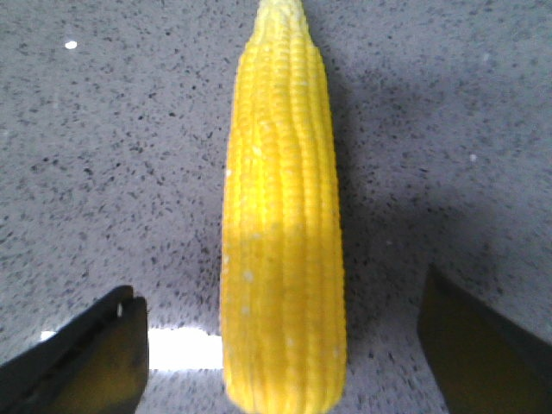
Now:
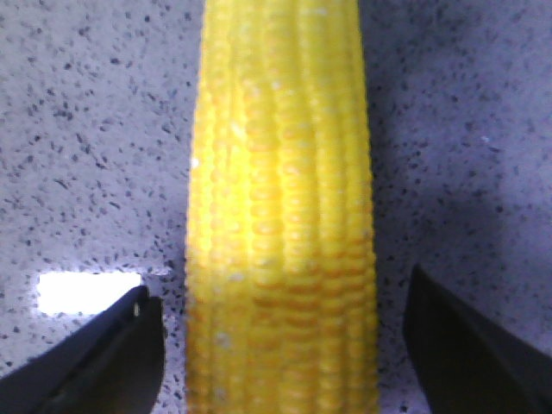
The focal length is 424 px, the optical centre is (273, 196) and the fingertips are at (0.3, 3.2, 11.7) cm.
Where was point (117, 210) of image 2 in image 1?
[170, 213]
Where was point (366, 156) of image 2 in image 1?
[334, 168]
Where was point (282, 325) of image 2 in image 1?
[283, 265]
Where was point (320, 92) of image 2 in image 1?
[304, 128]
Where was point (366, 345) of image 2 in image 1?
[335, 283]
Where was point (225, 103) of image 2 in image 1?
[248, 135]
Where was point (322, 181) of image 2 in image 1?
[306, 179]
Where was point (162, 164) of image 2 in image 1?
[201, 181]
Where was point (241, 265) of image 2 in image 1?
[258, 229]
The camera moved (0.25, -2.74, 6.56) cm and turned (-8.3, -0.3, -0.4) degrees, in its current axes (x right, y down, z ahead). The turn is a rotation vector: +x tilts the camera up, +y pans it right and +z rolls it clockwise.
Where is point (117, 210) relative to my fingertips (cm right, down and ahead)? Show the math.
Same point in image 1: (170, 213)
Lens distortion: small
With the camera's turn undone = (170, 213) rotated by (8.3, 0.3, 0.4) degrees = (172, 151)
Disparity in y = 151 − 210 = -59 px
Pixels from centre = 151 − 196 = -45 px
Depth = (focal length × move down − pixels from centre × move ahead) / disparity = (424 × (-2.74) − (-45) × 6.56) / (-59) = (-1161.76 − (-295.2)) / (-59) = -866.56 / (-59) = 14.7 cm
Right of the camera = (x − centre x) × depth / focal length = (117 − 273) × 14.7 / 424 = -5.4 cm
Down from the camera = (y − centre y) × depth / focal length = (210 − 196) × 14.7 / 424 = 0.5 cm
Offset = (right, down, depth) − fingertips = (-5.4, 0.5, 14.7) − (0.3, 3.2, 11.7) = (-5.7, -2.7, 3.0) cm
Between the fingers? no
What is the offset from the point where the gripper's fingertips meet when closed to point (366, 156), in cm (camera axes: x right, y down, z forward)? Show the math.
Same point in image 1: (334, 168)
Lens distortion: small
With the camera's turn undone = (334, 168) rotated by (8.3, 0.3, 0.4) degrees = (338, 106)
Disparity in y = 106 − 156 = -50 px
Pixels from centre = 106 − 196 = -90 px
Depth = (focal length × move down − pixels from centre × move ahead) / disparity = (424 × (-2.74) − (-90) × 6.56) / (-50) = (-1161.76 − (-590.4)) / (-50) = -571.36 / (-50) = 11.4 cm
Right of the camera = (x − centre x) × depth / focal length = (366 − 273) × 11.4 / 424 = 2.5 cm
Down from the camera = (y − centre y) × depth / focal length = (156 − 196) × 11.4 / 424 = -1.1 cm
Offset = (right, down, depth) − fingertips = (2.5, -1.1, 11.4) − (0.3, 3.2, 11.7) = (2.2, -4.3, -0.3) cm
Between the fingers? no
